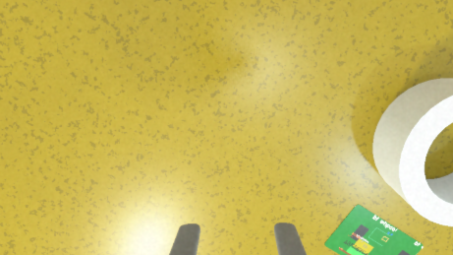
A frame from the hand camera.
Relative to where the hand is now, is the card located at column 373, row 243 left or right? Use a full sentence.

The card located at column 373, row 243 lies to the gripper's right.

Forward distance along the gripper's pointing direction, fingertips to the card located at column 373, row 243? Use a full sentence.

The forward offset of the card located at column 373, row 243 from the gripper's fingertips along the gripper's pointing direction is 19.4 centimetres.

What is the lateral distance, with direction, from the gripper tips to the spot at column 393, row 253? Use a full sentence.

The off-center distance of the spot at column 393, row 253 from the gripper centerline is 15.8 centimetres to the right.

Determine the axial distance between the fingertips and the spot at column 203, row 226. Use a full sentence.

To be level with the spot at column 203, row 226, the gripper must still advance 19.1 centimetres.

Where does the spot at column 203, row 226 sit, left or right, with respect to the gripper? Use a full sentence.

Relative to my fingers, the spot at column 203, row 226 is on my left.

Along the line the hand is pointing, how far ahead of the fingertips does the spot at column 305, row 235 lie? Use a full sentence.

The axial distance from the jaws to the spot at column 305, row 235 is 19.4 centimetres.

